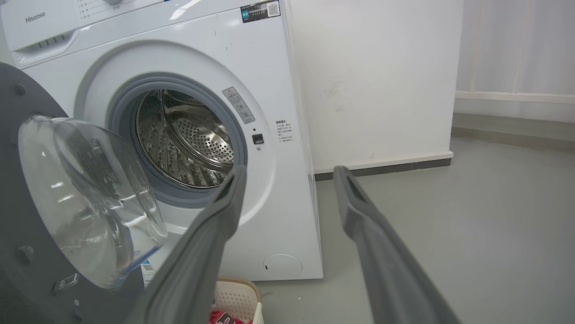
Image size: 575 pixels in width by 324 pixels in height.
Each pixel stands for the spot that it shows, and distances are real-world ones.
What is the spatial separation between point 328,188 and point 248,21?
873 mm

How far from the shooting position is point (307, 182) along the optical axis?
0.511 m

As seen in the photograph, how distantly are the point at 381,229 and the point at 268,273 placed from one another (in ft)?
2.234

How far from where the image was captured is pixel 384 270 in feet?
0.216

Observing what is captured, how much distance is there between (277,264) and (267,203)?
0.739 ft

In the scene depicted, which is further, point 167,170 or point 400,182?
point 400,182

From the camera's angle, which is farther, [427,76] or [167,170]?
[427,76]

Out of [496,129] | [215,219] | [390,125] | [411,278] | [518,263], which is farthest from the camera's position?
[496,129]

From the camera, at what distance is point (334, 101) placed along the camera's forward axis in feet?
3.305

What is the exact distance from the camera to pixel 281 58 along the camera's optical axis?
1.313 ft

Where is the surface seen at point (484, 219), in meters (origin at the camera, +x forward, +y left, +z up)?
(0.769, -0.719, -0.214)

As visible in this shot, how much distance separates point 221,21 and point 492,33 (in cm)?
160.3

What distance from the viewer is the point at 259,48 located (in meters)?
0.396

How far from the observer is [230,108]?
47.0cm

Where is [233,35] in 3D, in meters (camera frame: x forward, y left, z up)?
(0.392, 0.090, 0.221)

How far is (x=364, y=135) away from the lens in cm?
106.1

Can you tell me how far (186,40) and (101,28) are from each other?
17.3cm

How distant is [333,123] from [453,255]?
675 millimetres

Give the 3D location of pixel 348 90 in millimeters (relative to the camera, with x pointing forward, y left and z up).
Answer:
(984, -285, 308)

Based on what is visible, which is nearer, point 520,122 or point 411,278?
point 411,278

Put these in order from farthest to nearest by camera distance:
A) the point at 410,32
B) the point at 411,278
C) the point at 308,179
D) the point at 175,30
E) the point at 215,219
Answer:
the point at 410,32
the point at 308,179
the point at 175,30
the point at 215,219
the point at 411,278

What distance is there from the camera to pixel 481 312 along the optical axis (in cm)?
52.0

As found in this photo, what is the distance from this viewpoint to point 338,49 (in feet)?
3.010
